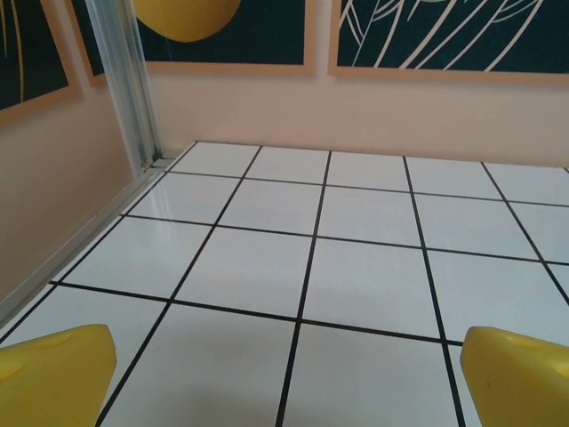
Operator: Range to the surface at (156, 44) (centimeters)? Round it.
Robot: 46 centimeters.
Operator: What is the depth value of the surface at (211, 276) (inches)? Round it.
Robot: 11 inches.
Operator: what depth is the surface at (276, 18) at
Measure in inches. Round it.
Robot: 17 inches.
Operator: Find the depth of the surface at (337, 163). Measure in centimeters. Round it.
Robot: 46 centimeters.
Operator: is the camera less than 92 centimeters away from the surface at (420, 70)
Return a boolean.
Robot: True
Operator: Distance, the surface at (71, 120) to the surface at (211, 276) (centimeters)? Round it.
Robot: 27 centimeters.
